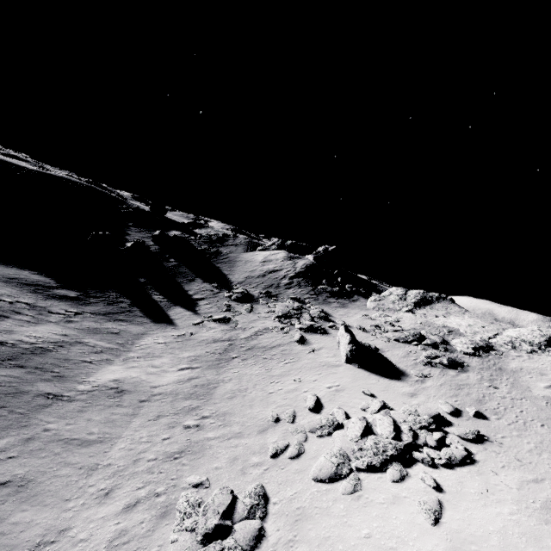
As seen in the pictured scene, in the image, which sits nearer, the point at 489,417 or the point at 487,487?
the point at 487,487

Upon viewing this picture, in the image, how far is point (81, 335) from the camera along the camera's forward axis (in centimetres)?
1934

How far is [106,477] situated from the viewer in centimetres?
1002

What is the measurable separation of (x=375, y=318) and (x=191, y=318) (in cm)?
1786

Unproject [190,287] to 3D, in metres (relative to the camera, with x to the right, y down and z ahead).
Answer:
(-9.85, 1.45, 32.00)

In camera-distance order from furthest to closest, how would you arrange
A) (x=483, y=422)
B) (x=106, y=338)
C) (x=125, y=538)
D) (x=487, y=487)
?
(x=106, y=338)
(x=483, y=422)
(x=487, y=487)
(x=125, y=538)

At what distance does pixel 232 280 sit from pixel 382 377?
71.6 feet

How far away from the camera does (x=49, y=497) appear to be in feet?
29.2

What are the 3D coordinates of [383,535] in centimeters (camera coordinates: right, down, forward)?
(324, 782, 827)

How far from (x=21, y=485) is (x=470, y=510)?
1452 centimetres

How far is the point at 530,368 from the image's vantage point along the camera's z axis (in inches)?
709

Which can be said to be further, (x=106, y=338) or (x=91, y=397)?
(x=106, y=338)

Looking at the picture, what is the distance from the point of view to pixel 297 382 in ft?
56.7

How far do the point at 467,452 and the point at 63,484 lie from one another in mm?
15160

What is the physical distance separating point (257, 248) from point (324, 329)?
78.0 feet

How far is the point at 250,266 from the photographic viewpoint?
38344 mm

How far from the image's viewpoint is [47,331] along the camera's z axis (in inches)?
719

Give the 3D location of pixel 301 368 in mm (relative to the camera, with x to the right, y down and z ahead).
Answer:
(1795, 6384, 18828)

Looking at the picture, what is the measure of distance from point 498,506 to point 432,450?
246 cm

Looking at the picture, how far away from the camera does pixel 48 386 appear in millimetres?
13727

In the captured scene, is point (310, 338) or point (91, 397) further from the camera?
point (310, 338)

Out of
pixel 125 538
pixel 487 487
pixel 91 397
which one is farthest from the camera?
pixel 91 397

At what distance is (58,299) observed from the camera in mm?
23172
